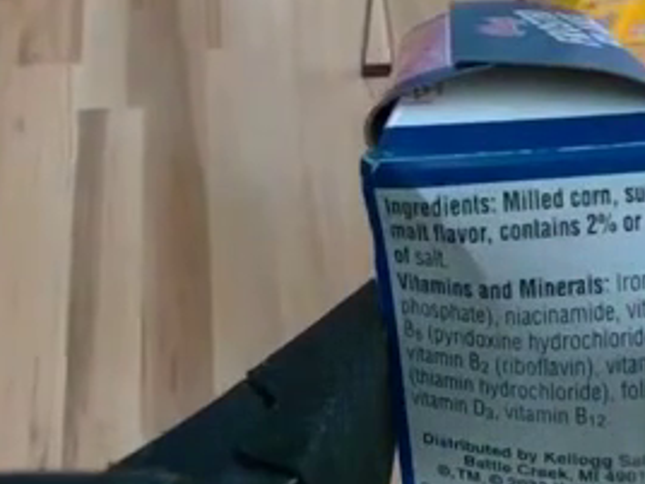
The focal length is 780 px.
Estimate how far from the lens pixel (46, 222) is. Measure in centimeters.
55.3 cm
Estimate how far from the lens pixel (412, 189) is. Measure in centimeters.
8.1 cm
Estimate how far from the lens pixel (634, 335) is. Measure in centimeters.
8.3 cm
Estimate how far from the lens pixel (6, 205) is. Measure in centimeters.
55.7 cm
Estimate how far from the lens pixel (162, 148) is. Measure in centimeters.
57.3 cm
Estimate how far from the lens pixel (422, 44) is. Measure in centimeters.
9.7 cm
